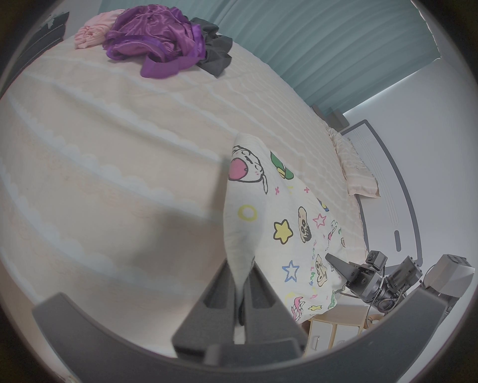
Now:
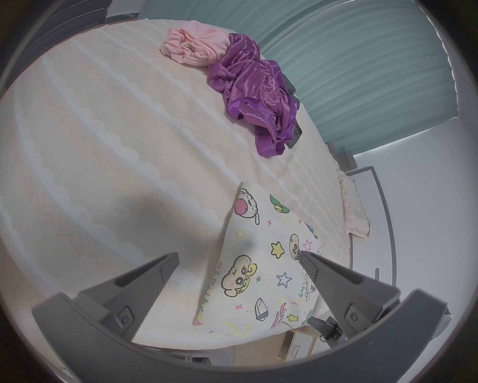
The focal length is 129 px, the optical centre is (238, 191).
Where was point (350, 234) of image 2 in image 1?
[357, 195]
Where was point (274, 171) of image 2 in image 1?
[167, 87]
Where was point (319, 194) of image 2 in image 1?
[290, 133]
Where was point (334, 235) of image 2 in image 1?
[330, 191]
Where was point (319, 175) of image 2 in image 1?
[288, 117]
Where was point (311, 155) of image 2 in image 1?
[273, 97]
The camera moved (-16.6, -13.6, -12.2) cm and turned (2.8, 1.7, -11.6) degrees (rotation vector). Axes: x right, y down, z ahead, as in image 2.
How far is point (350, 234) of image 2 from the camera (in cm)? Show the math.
Match in image 1: (357, 195)
Lens distortion: too large to triangulate
Depth by eye ≈ 102.4 cm
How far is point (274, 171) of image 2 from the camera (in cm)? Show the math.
Match in image 1: (167, 87)
Lens distortion: too large to triangulate
Depth by eye ≈ 28.4 cm
